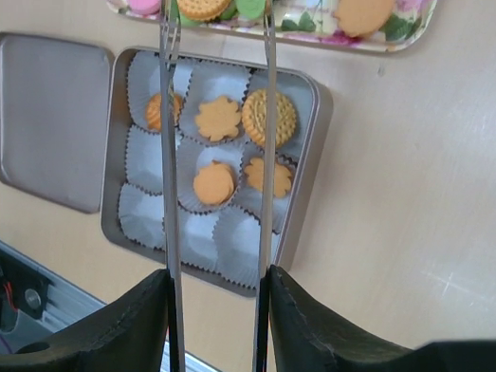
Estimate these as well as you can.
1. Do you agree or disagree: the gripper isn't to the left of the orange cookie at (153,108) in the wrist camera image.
Agree
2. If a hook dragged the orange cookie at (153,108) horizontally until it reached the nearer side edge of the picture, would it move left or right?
Left
